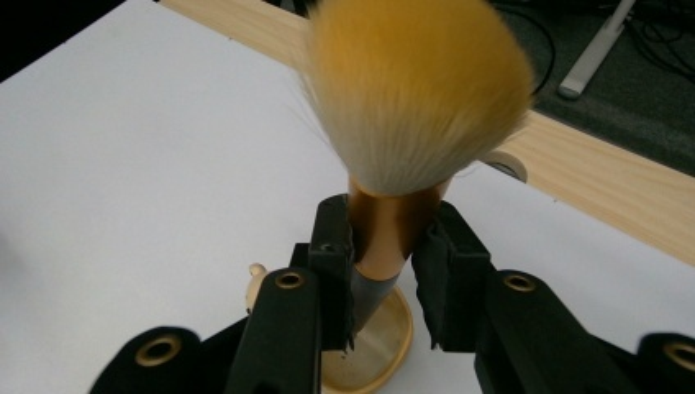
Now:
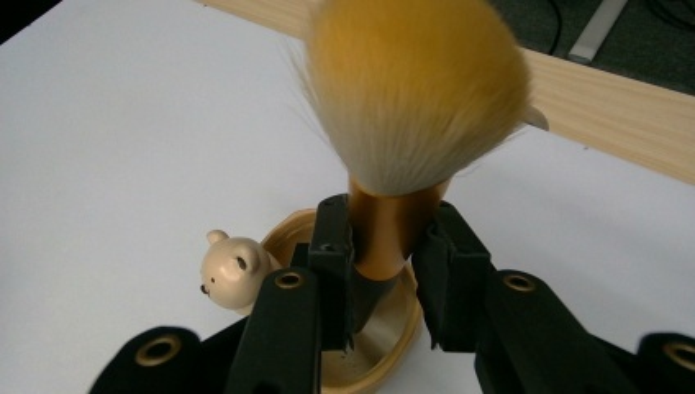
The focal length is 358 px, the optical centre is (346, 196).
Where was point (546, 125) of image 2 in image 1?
[525, 175]
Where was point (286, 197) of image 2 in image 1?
[299, 225]
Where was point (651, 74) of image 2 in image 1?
[634, 111]
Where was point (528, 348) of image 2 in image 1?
on the gripper
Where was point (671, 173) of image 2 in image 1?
[624, 225]
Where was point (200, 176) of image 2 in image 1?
[224, 200]
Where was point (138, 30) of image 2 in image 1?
[168, 57]
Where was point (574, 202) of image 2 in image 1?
[541, 247]
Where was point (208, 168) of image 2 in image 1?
[231, 193]
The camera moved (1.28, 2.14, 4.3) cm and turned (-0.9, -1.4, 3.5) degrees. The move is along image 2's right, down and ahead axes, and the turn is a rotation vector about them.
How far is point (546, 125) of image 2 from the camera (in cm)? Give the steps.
In image 1: (525, 175)
Lens distortion: small
Corrected for the turn = (525, 175) rotated by (0.9, 1.4, -3.5) degrees = (534, 158)
Parallax in y = 158 - 125 = 33 px
Pixels from centre = 158 - 196 = -38 px
Depth = (focal length × move down - pixels from centre × move ahead) / parallax = (358 × 2.14 - (-38) × 4.3) / 33 = (766.12 - (-163.4)) / 33 = 929.52 / 33 = 28.2 cm
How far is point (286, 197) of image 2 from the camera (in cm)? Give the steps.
In image 1: (299, 225)
Lens distortion: small
Corrected for the turn = (299, 225) rotated by (0.9, 1.4, -3.5) degrees = (310, 222)
Parallax in y = 222 - 197 = 25 px
Pixels from centre = 222 - 196 = 26 px
Depth = (focal length × move down - pixels from centre × move ahead) / parallax = (358 × 2.14 - 26 × 4.3) / 25 = (766.12 - 111.8) / 25 = 654.32 / 25 = 26.2 cm
